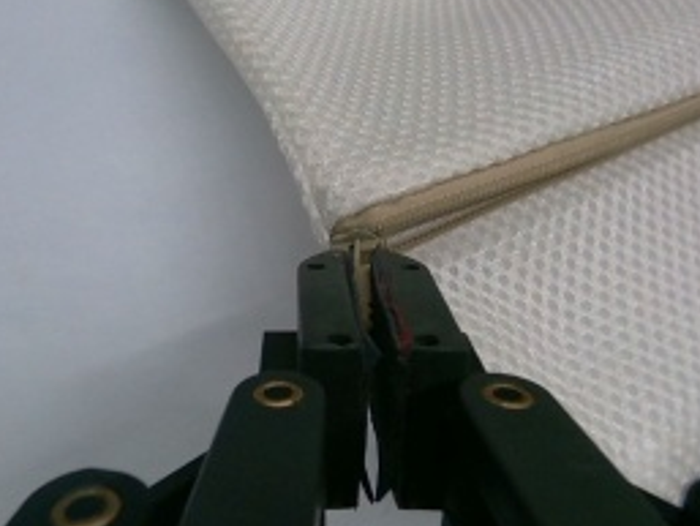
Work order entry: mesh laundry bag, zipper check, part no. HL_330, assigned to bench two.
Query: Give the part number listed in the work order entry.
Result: HL_330
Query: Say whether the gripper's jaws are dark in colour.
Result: Yes, they are dark.
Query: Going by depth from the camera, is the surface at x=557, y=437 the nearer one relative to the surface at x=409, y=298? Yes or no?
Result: yes
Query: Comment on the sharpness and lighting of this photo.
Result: The photo is a little soft and grainy, with dim, cool lighting.
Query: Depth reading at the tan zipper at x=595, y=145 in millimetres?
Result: The distance from the camera to the tan zipper at x=595, y=145 is 158 mm.
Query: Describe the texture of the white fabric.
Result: It is a mesh with a regular pattern of small holes.
